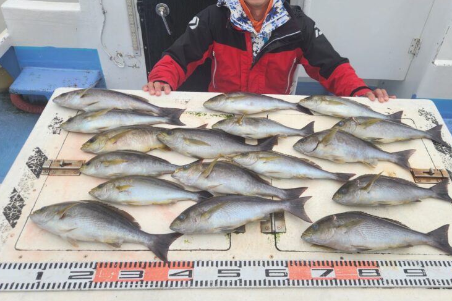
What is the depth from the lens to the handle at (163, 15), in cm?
183.8
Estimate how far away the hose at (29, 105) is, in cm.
217.1
